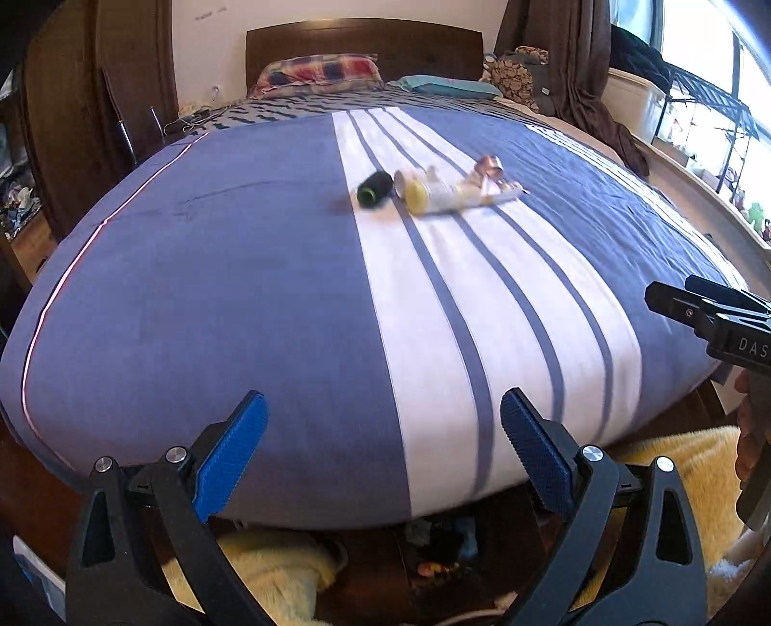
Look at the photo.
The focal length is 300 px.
> What's the minimum gripper opening that fits around the black bottle near <374, 190>?
around 29 mm
> what depth is the yellow-capped pale bottle near <424, 198> at
around 258 mm
